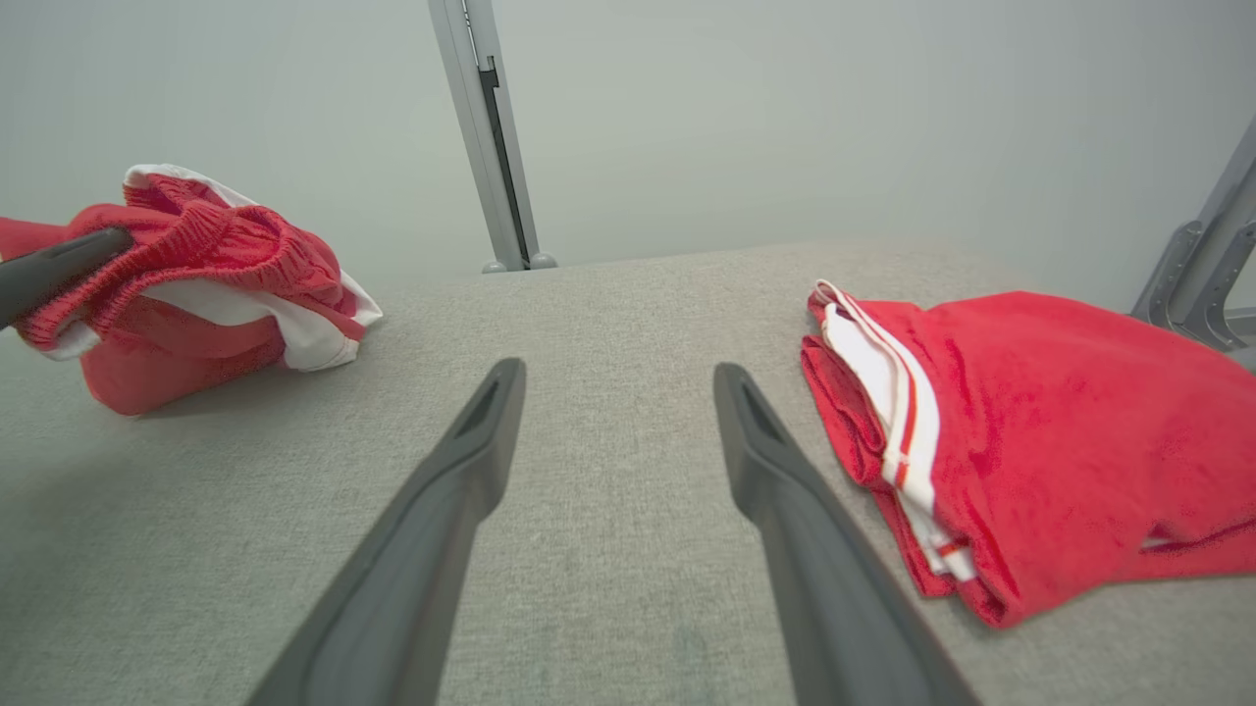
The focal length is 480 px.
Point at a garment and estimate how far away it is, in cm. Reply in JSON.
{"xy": [229, 297], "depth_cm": 22.1}
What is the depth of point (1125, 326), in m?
0.228
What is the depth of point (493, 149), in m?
0.615
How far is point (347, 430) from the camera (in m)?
0.242
